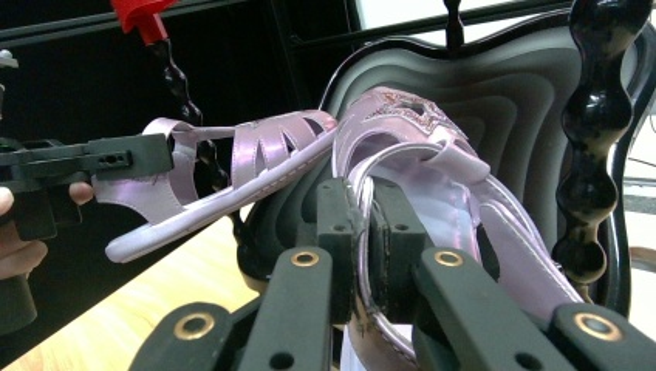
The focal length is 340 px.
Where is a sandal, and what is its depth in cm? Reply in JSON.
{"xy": [283, 142], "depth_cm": 21.0}
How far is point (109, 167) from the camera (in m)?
0.197
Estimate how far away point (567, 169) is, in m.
0.212
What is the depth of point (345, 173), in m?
0.154
